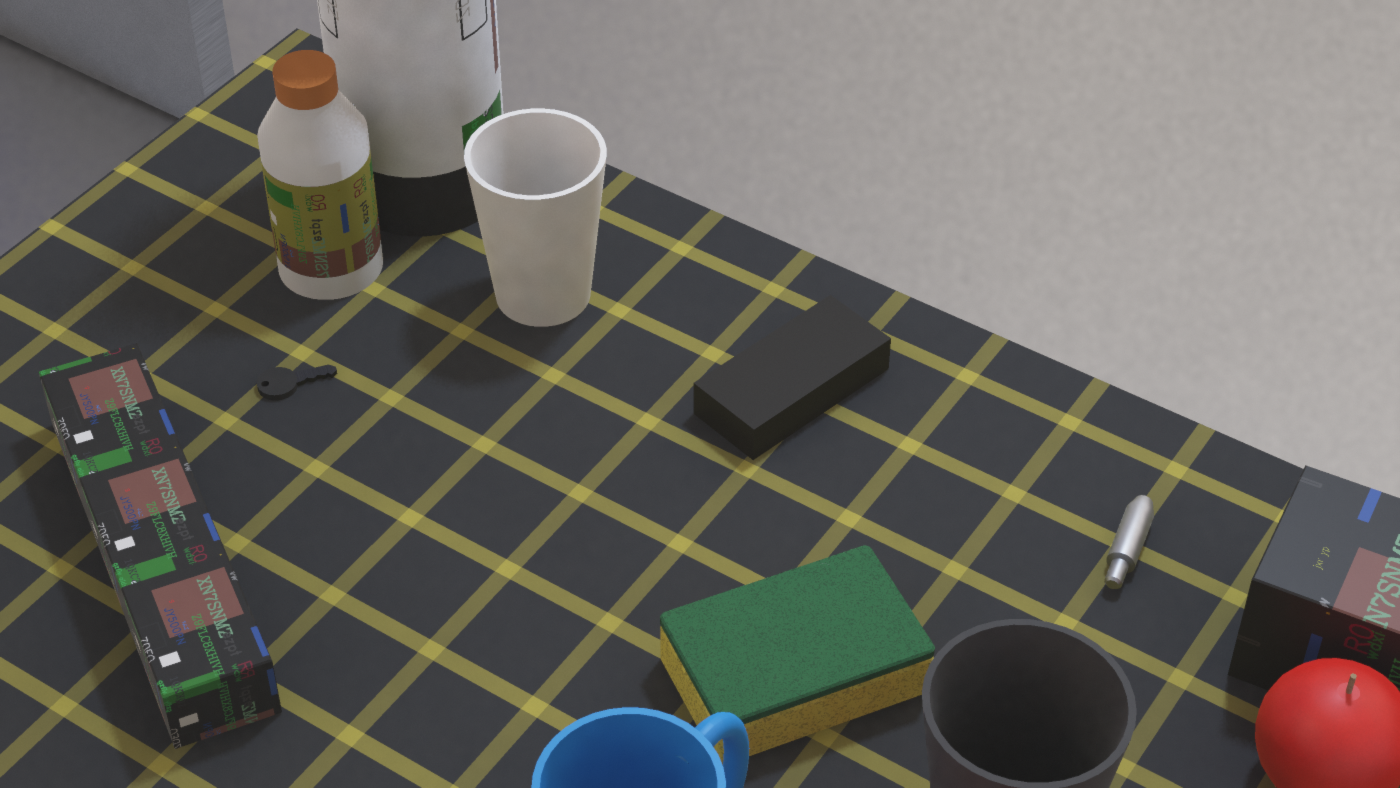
From the viewpoint of this photo, the plug at [1129, 540] is 111 cm away.
Seen from the camera, the bottle at [319, 181] lies at a depth of 118 cm.
A straight line from the bottle at [319, 181] to the spot at [387, 363] would be 10 cm long.
Seen from the camera, the box at [160, 547] lies at a depth of 107 cm.
The cup at [538, 228] is at a depth of 117 cm.
Of the spot at [1045, 648] and the spot at [387, 363], the camera is closer to the spot at [1045, 648].
The estimated depth of the spot at [70, 363] from the camera is 115 cm.
